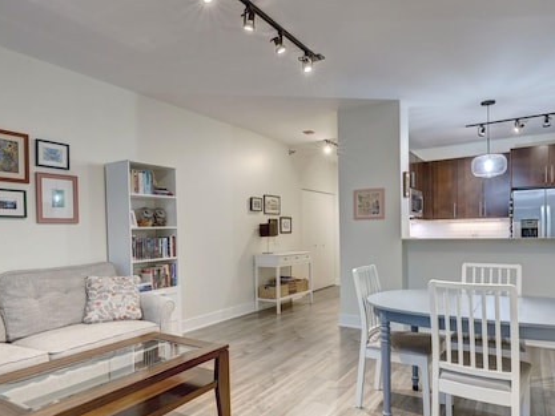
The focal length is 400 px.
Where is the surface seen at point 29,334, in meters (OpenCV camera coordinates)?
(-1.77, 0.91, 2.76)

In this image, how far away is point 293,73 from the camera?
361 centimetres

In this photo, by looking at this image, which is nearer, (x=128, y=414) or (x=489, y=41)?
(x=128, y=414)

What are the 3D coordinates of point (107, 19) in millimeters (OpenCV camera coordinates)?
(-1125, -1241, 2618)

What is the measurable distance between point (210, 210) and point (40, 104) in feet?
7.37

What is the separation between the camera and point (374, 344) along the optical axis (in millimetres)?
2656

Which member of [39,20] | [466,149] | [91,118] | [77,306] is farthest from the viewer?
[466,149]

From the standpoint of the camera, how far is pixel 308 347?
13.0 ft

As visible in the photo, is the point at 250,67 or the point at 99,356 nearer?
the point at 99,356

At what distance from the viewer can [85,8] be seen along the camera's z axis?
249 cm

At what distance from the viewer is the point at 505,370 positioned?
2.10 m

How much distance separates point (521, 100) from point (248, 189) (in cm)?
345

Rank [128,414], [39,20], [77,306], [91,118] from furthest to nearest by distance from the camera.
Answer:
[91,118] > [77,306] > [39,20] > [128,414]

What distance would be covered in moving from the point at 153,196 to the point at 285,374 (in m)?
2.07

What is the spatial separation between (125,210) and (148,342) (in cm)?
142

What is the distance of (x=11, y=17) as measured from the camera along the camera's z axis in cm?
259

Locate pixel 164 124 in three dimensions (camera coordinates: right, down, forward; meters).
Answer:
(-1.26, -0.93, 4.40)

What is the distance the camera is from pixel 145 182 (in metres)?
3.85

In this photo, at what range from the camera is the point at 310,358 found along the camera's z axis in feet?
11.9

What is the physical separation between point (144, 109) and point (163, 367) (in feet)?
9.59

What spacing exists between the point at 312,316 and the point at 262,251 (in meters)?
1.23

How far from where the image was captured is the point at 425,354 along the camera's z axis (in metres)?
2.40

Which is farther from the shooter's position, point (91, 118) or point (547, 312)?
point (91, 118)
